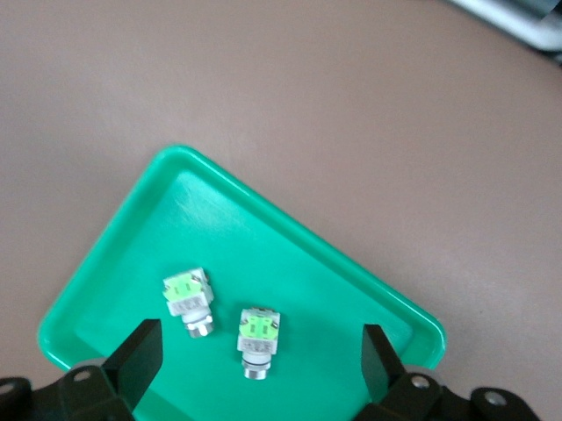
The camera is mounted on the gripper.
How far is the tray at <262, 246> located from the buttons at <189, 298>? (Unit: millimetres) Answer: ~88 mm.
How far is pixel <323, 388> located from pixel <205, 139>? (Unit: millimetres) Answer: ~284 mm.
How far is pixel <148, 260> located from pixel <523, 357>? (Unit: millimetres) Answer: ~401 mm.
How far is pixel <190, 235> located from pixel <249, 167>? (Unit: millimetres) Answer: ~93 mm.
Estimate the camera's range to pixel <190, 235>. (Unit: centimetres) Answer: ~35.0 cm.
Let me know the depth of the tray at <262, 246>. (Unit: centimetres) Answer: ~34.9 cm.
